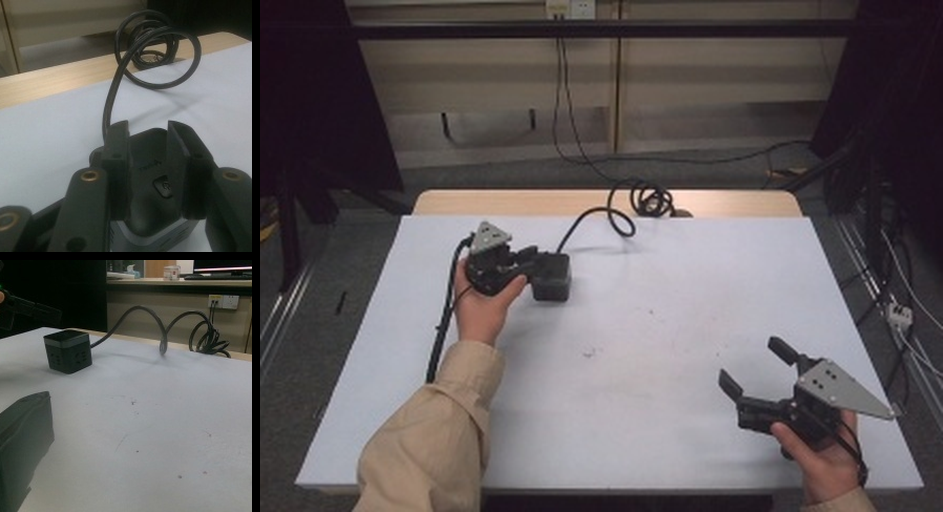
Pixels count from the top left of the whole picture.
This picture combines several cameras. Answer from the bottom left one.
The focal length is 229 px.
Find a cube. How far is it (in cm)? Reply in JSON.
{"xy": [67, 351], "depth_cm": 36.0}
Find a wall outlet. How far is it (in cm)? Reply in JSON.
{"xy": [223, 301], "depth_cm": 135.0}
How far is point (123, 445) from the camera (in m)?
0.224
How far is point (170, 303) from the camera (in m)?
1.516
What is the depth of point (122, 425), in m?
0.252
